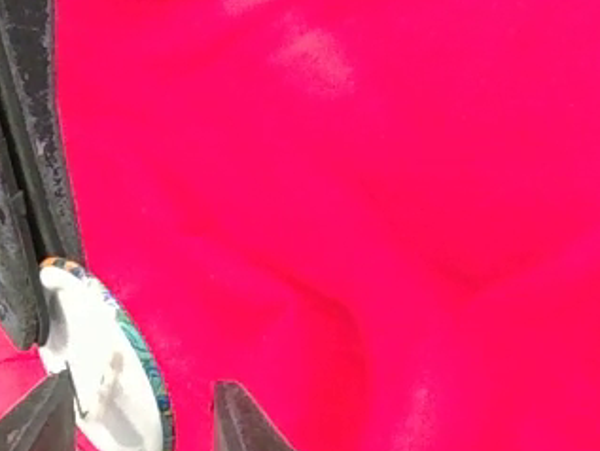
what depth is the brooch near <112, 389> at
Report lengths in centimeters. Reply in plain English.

Measured from the camera, the brooch near <112, 389> is 13.7 centimetres away.

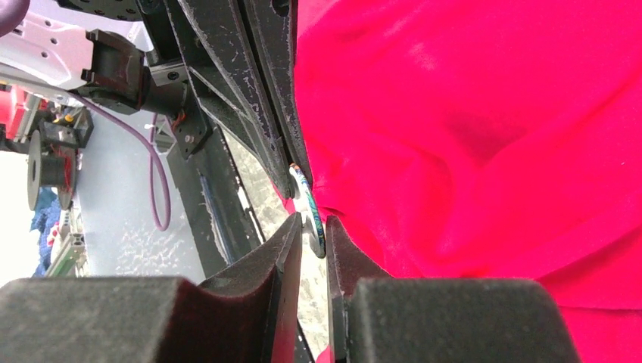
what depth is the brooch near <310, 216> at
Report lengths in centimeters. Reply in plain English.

Measured from the camera, the brooch near <310, 216> is 13.6 centimetres away.

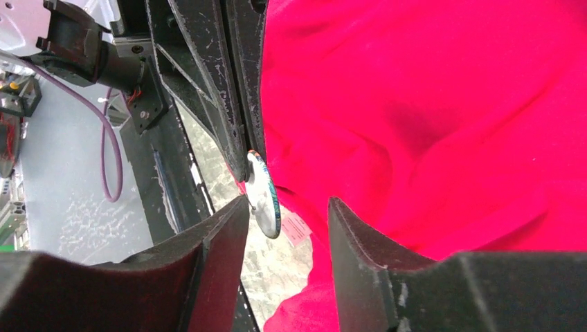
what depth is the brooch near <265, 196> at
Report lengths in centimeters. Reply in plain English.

Measured from the camera, the brooch near <265, 196> is 13.4 centimetres away.

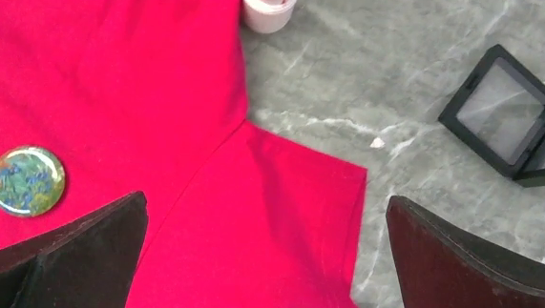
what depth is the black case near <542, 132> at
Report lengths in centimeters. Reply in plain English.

Measured from the camera, the black case near <542, 132> is 29.5 centimetres away.

